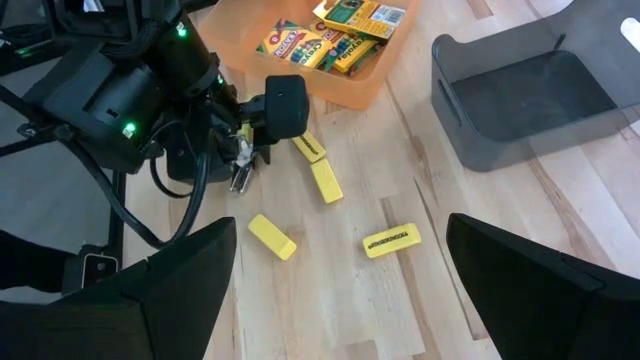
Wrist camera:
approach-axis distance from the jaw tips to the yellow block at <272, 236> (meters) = 0.217
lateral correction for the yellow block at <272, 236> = left
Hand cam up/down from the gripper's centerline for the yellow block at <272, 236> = down
